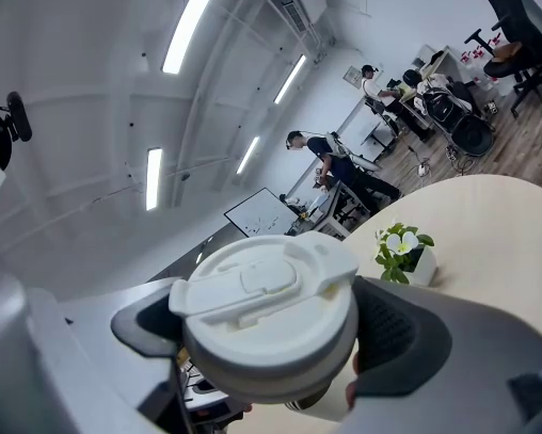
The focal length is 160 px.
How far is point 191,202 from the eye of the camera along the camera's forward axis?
13.199 feet

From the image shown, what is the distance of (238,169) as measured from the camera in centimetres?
414.3

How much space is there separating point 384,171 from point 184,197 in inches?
186.35

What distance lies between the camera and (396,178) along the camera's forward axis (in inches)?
88.97

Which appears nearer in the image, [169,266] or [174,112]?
[174,112]

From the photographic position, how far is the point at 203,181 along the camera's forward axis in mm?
3997

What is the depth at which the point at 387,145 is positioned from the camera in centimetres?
327.7

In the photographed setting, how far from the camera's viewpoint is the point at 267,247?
0.102 meters

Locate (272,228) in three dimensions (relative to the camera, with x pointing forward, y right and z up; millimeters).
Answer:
(2395, 24, -176)

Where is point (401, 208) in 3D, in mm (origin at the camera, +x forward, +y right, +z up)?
(503, 485, 22)

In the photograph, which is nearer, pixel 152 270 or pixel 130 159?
pixel 130 159

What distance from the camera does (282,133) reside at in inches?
169.65

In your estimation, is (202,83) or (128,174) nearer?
(202,83)

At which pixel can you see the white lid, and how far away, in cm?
[267,303], 7.2 cm

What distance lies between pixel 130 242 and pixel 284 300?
3.901 metres

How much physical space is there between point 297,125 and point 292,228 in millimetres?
3174

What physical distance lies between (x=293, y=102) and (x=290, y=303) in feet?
16.248

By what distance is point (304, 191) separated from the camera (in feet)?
15.616
